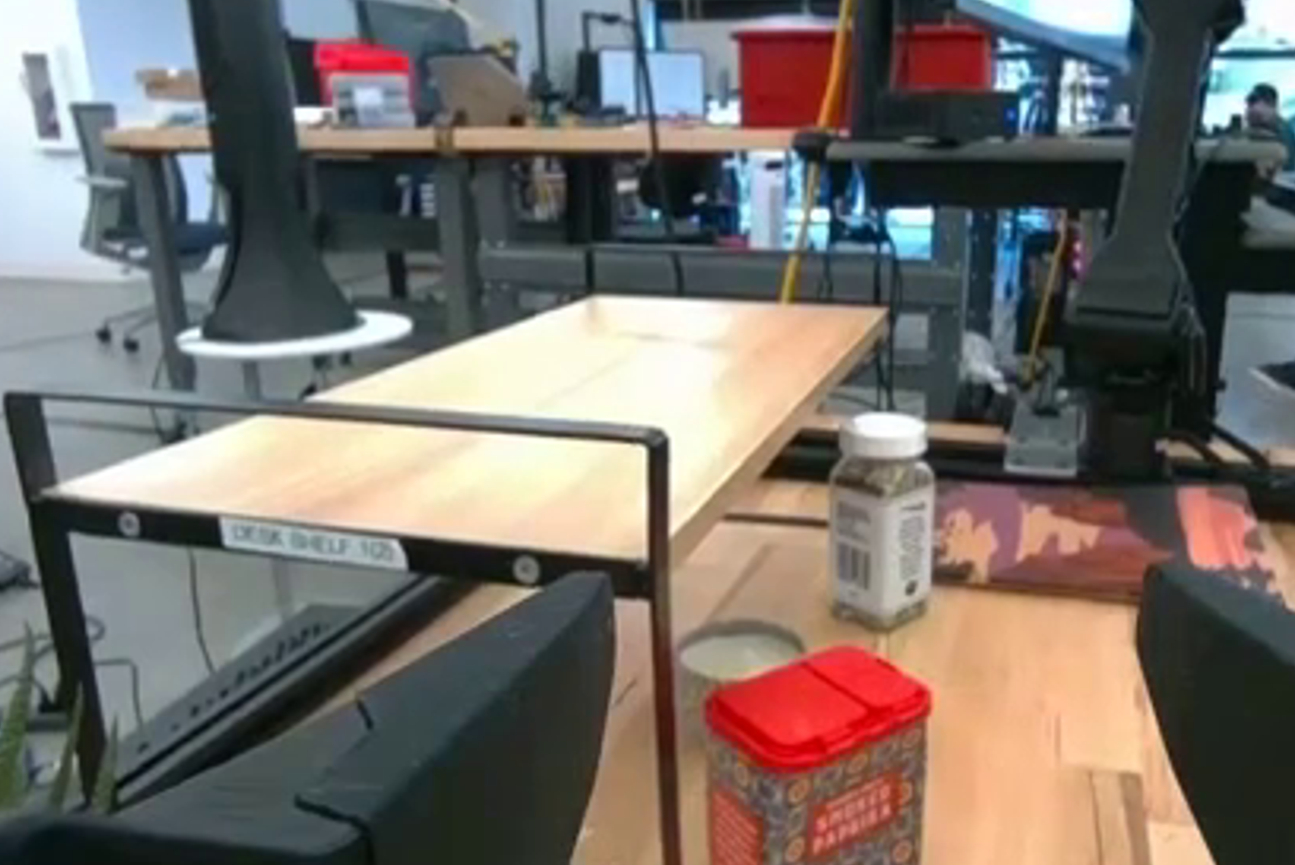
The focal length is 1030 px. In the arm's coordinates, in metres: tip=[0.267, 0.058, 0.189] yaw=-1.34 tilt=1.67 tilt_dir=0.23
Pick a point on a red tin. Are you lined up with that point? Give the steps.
Red tin: at (815, 803)
Spot straight below the gripper: below the image
Error right in the image ≈ -0.007 m
Error up in the image ≈ 0.163 m
Image right, in the arm's axes = (cos(yaw), sin(yaw)) = (cos(-1.34), sin(-1.34)) = (0.229, -0.973)
Image up, in the arm's axes = (-sin(yaw), cos(yaw)) = (0.973, 0.229)
Move = error right * image right + error up * image up = -0.007 * (0.229, -0.973) + 0.163 * (0.973, 0.229) = (0.157, 0.044) m
New position = tip + move = (0.267, 0.058) + (0.157, 0.044) = (0.424, 0.102) m
Length of the move = sqrt(0.157^2 + 0.044^2) = 0.163 m
Lined up (within 0.02 m)? 0.163 >= 0.02, so no
